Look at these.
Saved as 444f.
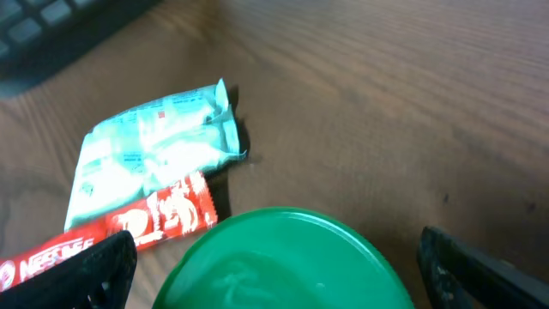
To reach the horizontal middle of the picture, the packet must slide right.
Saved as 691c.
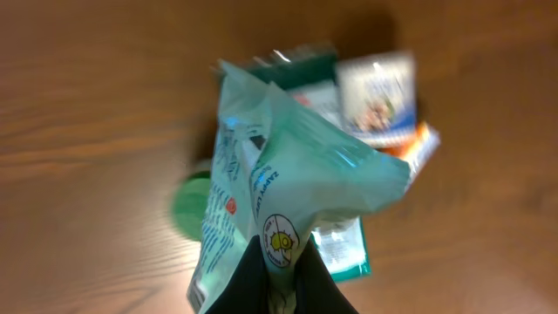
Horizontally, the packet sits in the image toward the right.
